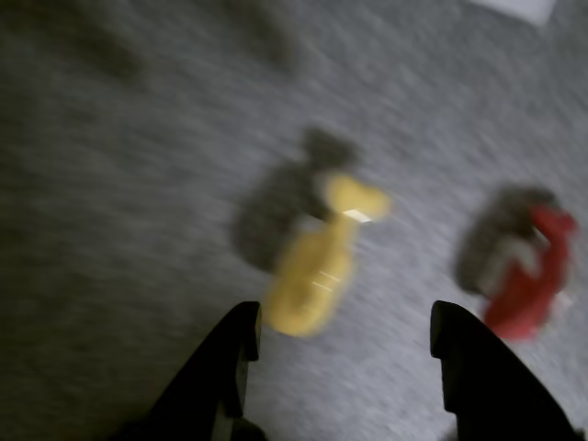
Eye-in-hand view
Prompt: Can you tell how far the spot at column 110, row 233 is from the camera?
Response: Approximately 0.185 m

Prompt: I want to know how far the spot at column 147, row 258 is from the camera.
Response: Approximately 0.192 m

Prompt: So how far away from us is the spot at column 96, row 260 in this picture?
Response: Approximately 0.187 m

Prompt: Has the spot at column 130, row 272 got more than 0.46 m of space between it and the camera?
Response: No

Prompt: how far away is the spot at column 120, row 246 from the camera in this shot
Response: Approximately 0.187 m

Prompt: How far apart are the spot at column 110, row 233 and the spot at column 147, row 258 in real space, point to point?
Response: Approximately 0.024 m

